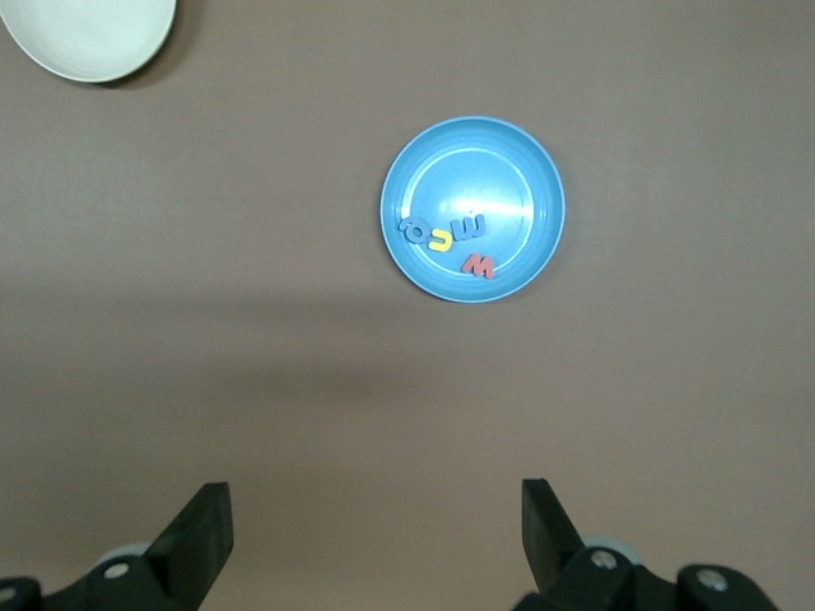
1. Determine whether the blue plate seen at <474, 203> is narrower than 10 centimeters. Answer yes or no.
no
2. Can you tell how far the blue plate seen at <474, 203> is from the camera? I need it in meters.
0.545 meters, roughly.
